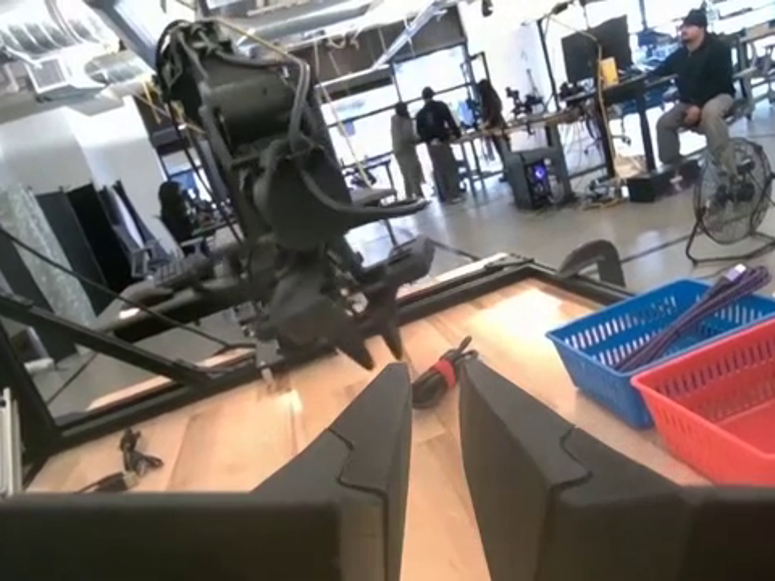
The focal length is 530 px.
Input: How far are the gripper fingertips from the blue basket at pixel (593, 341)?
A) 875 millimeters
B) 595 millimeters
C) 405 millimeters
D) 1286 millimeters
Output: C
